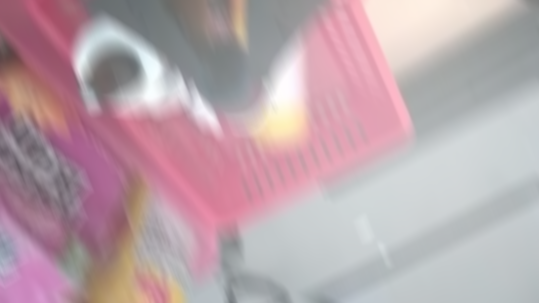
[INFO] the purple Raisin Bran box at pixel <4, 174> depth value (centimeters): 11.9
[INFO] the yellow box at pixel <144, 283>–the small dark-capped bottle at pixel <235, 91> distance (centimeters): 8.3
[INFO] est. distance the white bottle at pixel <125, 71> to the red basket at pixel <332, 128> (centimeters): 12.5
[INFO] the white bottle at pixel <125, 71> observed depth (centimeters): 10.4
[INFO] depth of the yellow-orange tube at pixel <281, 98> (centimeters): 18.5
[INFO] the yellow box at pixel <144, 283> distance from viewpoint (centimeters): 13.7
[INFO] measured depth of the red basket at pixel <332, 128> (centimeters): 20.4
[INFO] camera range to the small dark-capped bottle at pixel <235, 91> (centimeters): 10.0
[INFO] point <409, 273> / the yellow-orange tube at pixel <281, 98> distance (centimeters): 151.9
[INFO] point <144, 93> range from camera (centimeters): 11.4
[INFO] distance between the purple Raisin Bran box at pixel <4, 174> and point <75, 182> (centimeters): 3.2
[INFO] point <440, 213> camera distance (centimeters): 136.4
